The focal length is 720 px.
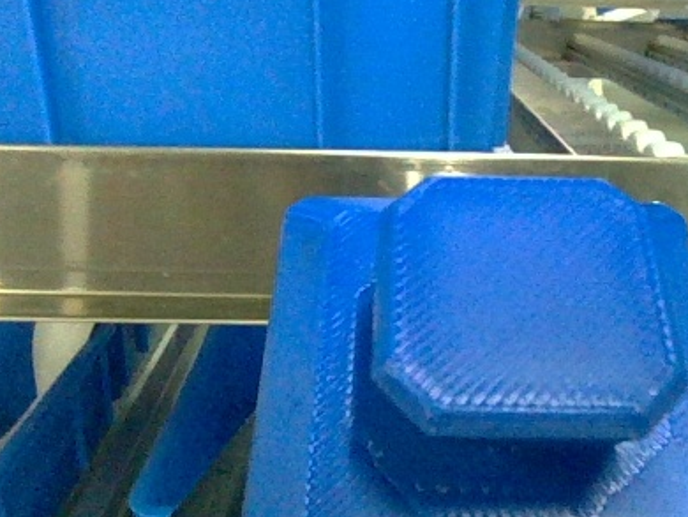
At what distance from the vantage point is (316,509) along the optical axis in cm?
5.9

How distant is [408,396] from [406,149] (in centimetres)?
31.2

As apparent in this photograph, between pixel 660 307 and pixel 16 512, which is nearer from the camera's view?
pixel 660 307

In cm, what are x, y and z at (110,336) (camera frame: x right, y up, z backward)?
(-32.0, -10.7, -101.4)

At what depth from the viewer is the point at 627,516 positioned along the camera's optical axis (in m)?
0.06

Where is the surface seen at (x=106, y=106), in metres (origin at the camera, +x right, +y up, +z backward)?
(-0.114, 0.074, -0.356)

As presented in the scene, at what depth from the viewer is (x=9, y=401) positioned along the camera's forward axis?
3.601ft

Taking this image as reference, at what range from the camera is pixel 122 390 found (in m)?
1.10

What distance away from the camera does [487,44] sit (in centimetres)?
33.2

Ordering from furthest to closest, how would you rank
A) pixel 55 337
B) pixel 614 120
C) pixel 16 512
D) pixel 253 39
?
pixel 55 337 > pixel 16 512 > pixel 614 120 > pixel 253 39

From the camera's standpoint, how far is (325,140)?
1.168 ft

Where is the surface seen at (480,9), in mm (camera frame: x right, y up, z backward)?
(63, 115, -324)

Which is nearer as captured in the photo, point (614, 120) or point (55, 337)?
point (614, 120)

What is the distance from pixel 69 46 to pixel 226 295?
0.456 ft

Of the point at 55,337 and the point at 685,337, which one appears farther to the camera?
the point at 55,337

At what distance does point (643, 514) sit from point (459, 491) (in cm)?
1.6

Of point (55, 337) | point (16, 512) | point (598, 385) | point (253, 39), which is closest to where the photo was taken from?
point (598, 385)

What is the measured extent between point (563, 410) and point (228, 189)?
0.30 m

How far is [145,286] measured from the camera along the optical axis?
14.66 inches

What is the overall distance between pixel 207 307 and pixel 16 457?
49.6 centimetres

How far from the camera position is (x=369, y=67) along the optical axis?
0.34 metres

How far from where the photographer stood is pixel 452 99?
34.0 cm
